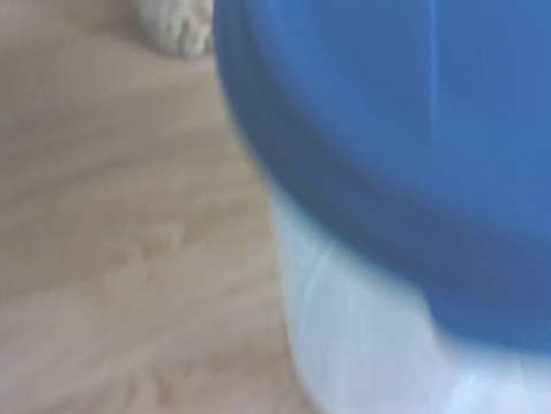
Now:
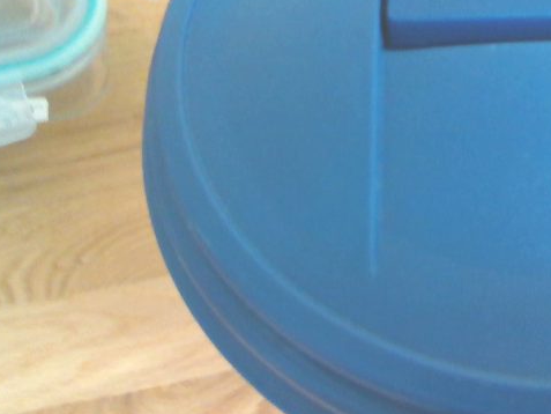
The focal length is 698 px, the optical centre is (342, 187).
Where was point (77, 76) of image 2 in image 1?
out of view
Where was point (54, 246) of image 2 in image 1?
out of view
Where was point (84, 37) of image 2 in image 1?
out of view
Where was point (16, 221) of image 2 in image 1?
out of view
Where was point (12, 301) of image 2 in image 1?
out of view
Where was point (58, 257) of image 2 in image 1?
out of view
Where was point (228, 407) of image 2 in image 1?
out of view
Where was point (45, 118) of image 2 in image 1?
out of view
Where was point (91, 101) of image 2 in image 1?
out of view
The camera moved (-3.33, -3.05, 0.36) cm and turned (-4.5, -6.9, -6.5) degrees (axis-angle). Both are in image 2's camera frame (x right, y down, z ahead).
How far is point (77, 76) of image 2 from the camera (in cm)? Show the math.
In image 1: out of view, so can't triangulate
Depth by eye ≈ 35.2 cm
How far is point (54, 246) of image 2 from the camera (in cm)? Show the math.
In image 1: out of view, so can't triangulate
Depth by eye ≈ 33.3 cm
